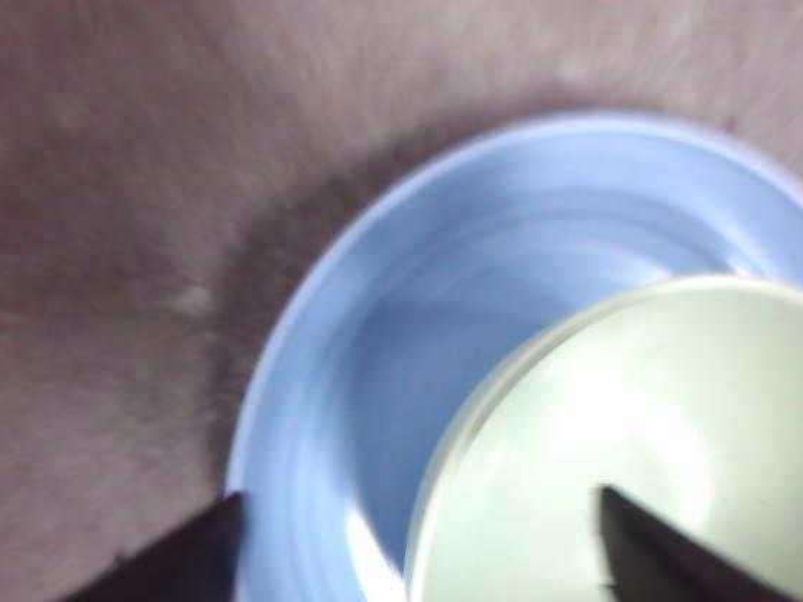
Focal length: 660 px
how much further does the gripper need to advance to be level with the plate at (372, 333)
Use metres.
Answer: 0.059 metres.
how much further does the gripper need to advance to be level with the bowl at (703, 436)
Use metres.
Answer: 0.068 metres.
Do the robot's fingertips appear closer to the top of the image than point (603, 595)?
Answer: Yes.
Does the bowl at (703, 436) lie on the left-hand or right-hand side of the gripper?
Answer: Right, as far as I can tell.
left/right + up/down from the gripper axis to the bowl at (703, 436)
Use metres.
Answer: The gripper should go 0.081 metres right and 0.022 metres down.
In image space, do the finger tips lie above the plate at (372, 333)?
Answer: No.
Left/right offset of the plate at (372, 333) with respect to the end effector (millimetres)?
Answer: That's 15 millimetres left.
